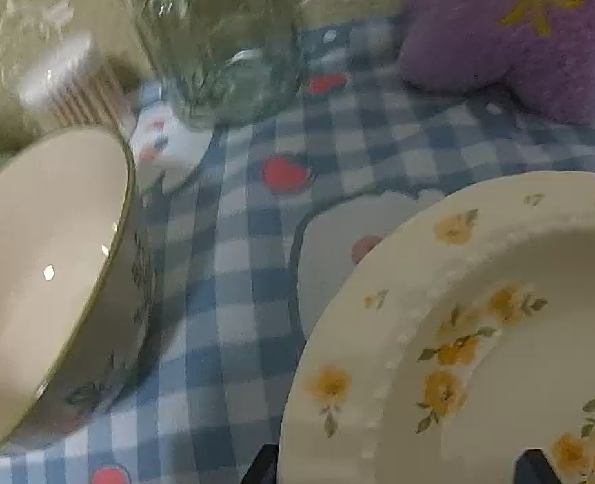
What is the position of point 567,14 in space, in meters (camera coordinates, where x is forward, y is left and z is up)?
(0.147, -0.111, 0.115)

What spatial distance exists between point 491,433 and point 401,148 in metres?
0.133

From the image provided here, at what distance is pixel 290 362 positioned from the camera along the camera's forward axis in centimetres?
14.5

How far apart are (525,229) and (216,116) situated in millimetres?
167

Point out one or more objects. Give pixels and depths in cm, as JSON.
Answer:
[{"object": "plate", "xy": [534, 344], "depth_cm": 11.9}]

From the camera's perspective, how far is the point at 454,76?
7.84 inches

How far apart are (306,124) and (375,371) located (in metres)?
0.145

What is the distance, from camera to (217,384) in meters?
0.146

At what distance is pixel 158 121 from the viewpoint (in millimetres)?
257

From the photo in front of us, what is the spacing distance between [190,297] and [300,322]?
0.049 metres

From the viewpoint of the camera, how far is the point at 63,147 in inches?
5.90

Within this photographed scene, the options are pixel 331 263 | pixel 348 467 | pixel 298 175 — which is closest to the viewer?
pixel 348 467

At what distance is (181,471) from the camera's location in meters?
0.131

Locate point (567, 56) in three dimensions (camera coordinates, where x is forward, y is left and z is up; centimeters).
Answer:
(16.0, -11.8, 9.8)

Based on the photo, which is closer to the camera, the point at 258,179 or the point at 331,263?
the point at 331,263

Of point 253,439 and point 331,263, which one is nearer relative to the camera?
point 253,439

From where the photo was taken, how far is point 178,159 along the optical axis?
0.227m

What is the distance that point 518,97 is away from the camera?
0.197 m
